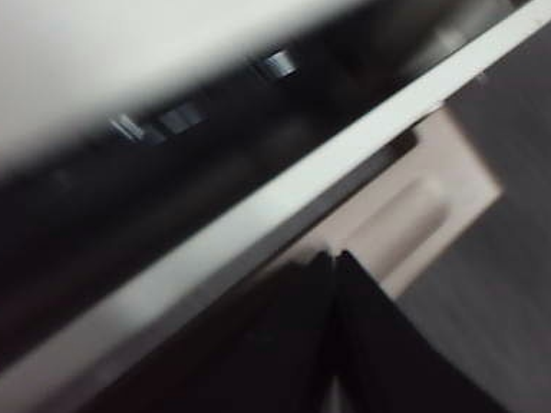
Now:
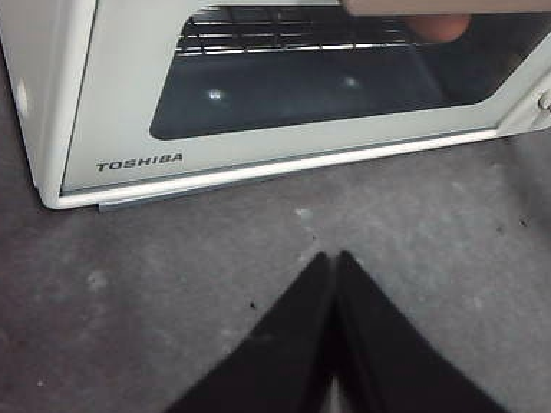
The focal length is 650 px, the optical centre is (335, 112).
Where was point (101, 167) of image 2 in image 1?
out of view
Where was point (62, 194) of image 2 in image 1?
out of view
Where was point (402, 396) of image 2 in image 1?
on the gripper
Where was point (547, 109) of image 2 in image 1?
hidden
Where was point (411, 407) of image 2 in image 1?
on the gripper
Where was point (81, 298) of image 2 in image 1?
out of view
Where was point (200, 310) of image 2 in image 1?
out of view
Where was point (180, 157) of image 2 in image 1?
out of view
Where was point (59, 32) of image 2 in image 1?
out of view
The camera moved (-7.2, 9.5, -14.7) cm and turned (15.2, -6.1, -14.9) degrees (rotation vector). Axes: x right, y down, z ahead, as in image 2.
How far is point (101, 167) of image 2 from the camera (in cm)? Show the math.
Match in image 1: out of view, so can't triangulate
Estimated depth: about 30.1 cm
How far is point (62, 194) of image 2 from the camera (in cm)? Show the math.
Match in image 1: out of view, so can't triangulate
Estimated depth: about 30.6 cm
